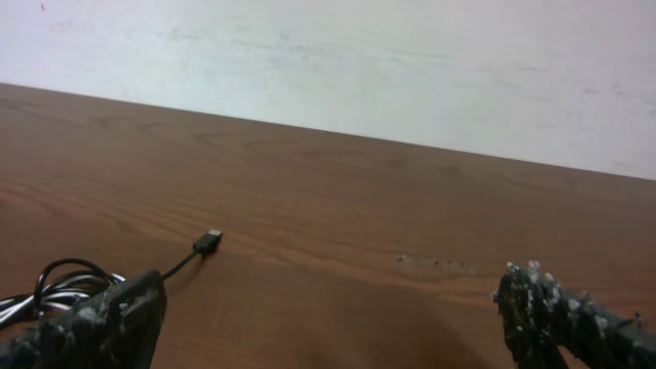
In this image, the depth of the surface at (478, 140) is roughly 0.572 metres.
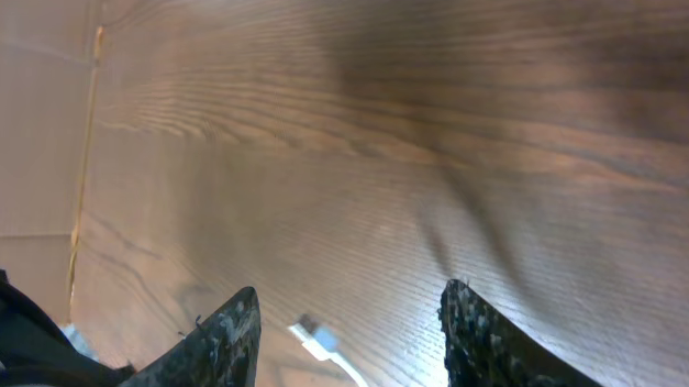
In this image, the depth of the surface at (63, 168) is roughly 0.774 metres.
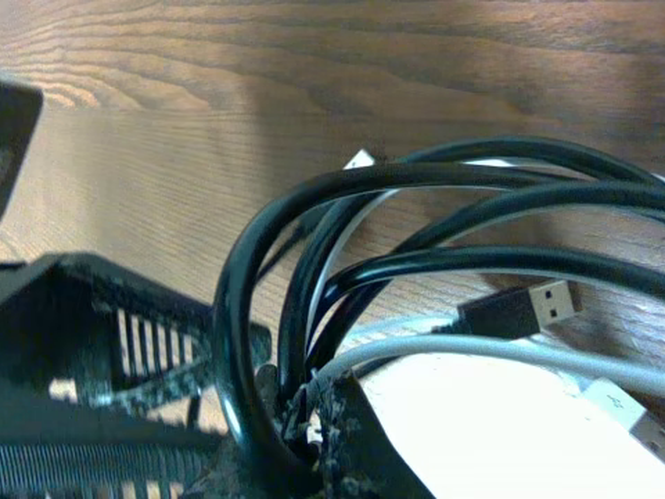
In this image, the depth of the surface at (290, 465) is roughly 0.063 metres.
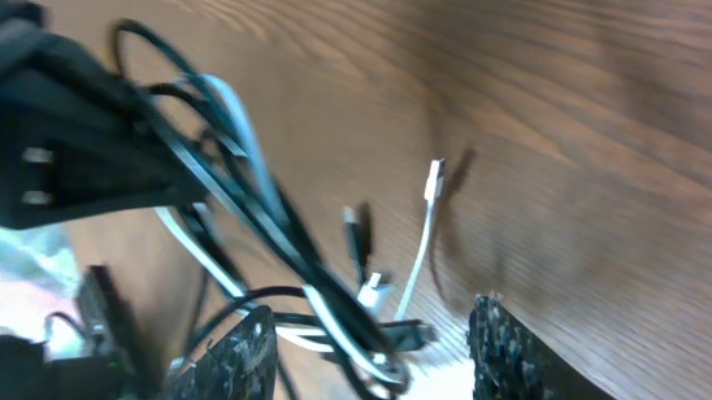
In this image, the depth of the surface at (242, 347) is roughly 0.077 metres.
